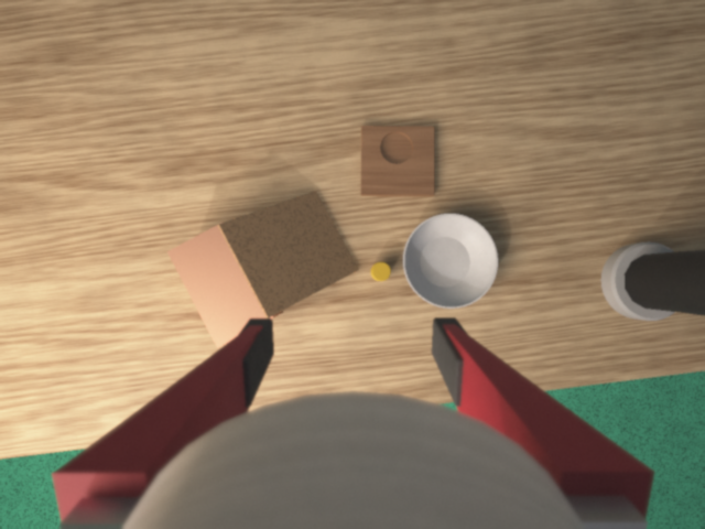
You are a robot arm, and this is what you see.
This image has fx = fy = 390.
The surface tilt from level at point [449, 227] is 37°.
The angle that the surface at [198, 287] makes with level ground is 0°.
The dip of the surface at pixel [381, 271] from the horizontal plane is 0°.
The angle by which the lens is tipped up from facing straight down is 2°.
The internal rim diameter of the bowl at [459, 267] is 0.103 meters.
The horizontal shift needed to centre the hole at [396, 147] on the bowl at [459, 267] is 0.146 meters.
